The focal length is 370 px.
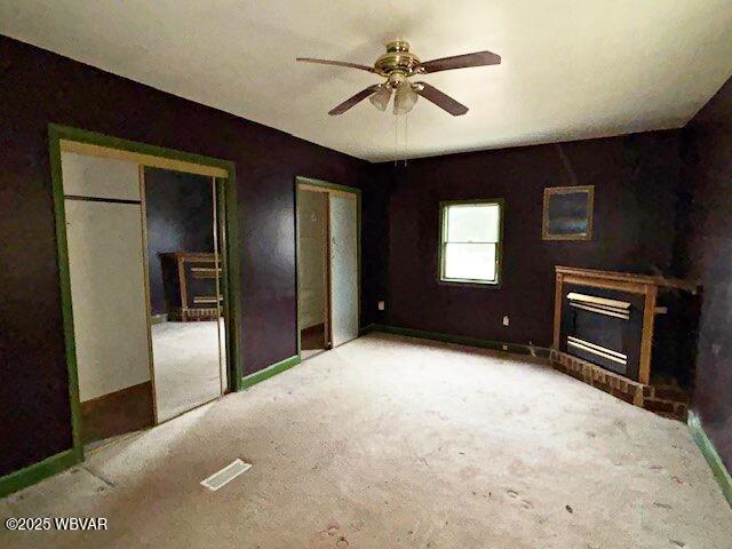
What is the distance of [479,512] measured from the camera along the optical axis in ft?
6.67

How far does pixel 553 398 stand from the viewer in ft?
11.4

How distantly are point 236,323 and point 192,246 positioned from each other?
3298 millimetres

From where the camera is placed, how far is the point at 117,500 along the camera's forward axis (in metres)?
2.11

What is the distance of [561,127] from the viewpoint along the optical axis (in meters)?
3.78

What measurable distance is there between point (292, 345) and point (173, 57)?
117 inches

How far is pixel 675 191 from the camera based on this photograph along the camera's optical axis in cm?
384

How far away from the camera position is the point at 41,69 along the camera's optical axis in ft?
7.27

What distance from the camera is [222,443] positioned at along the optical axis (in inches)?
106

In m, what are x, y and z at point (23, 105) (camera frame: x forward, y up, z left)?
(2.15, 0.98, 1.98)

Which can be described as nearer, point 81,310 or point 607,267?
point 81,310

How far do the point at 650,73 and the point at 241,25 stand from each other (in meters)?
2.64

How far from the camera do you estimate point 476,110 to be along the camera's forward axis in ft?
10.8

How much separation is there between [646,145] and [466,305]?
2694 mm

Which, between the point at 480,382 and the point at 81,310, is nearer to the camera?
the point at 81,310

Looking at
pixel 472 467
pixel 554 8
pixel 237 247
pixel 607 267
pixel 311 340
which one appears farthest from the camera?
pixel 311 340

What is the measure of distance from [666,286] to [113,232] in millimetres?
4609

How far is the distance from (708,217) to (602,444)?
6.45 ft

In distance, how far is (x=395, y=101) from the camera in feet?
7.29

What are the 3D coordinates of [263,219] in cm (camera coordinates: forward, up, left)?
(383, 57, 105)

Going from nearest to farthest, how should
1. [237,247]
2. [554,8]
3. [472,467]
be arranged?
[554,8]
[472,467]
[237,247]

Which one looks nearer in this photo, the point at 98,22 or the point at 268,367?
the point at 98,22

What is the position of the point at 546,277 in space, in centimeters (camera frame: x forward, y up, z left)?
(460, -4, -223)
